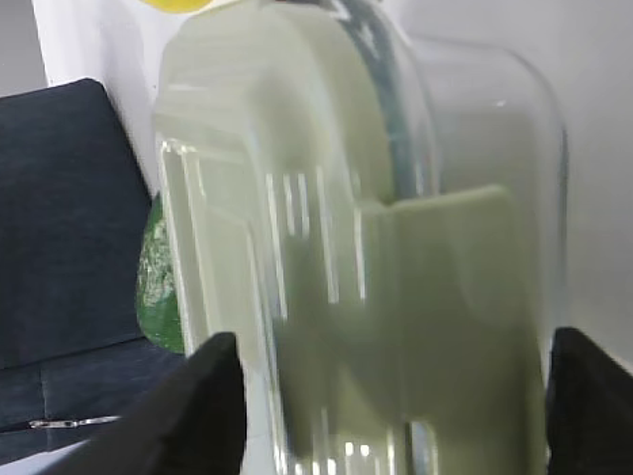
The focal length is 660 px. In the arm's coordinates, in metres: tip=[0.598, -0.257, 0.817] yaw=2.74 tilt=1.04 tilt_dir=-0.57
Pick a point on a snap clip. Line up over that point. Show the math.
Snap clip: pixel (462, 344)
Spot straight below the gripper: (391, 377)
Error right in the image ≈ 0.023 m
Error up in the image ≈ 0.016 m
Image right, in the arm's axes = (cos(yaw), sin(yaw)) = (cos(2.74), sin(2.74)) = (-0.920, 0.391)
Image up, in the arm's axes = (-sin(yaw), cos(yaw)) = (-0.391, -0.920)
Move = error right · image right + error up · image up = 0.023 · (-0.920, 0.391) + 0.016 · (-0.391, -0.920) = (-0.027, -0.006) m
Goal = tip + move = (0.598, -0.257) + (-0.027, -0.006) = (0.571, -0.263) m
Length of the move = √((-0.027)² + (-0.006)²) = 0.028 m
Lined up already (within 0.02 m)? 0.028 ≥ 0.02, so no
